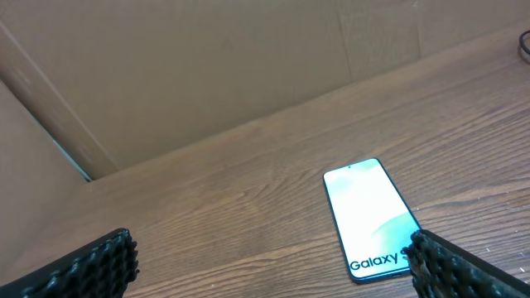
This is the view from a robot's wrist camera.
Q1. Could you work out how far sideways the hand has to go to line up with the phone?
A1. Right 0.112 metres

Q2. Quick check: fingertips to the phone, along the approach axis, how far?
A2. 0.140 metres

